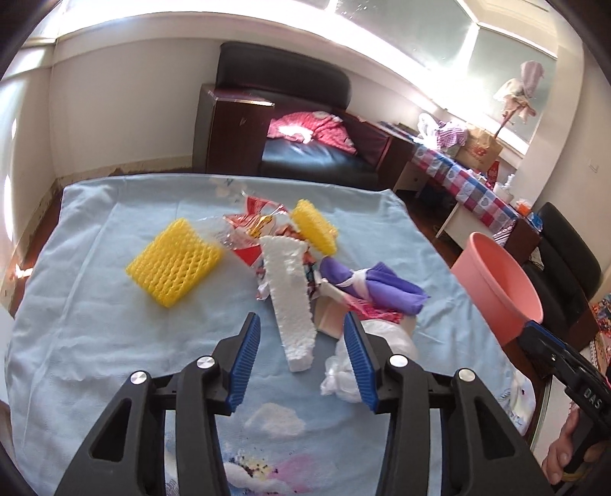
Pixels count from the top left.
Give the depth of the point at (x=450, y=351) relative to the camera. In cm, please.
19.9 cm
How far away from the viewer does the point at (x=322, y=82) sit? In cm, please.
105.0 cm
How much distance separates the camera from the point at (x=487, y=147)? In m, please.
1.211 m
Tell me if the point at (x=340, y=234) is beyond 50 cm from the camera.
no
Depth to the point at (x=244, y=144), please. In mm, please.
643 mm
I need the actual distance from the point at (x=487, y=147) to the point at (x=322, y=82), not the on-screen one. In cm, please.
129.9 cm
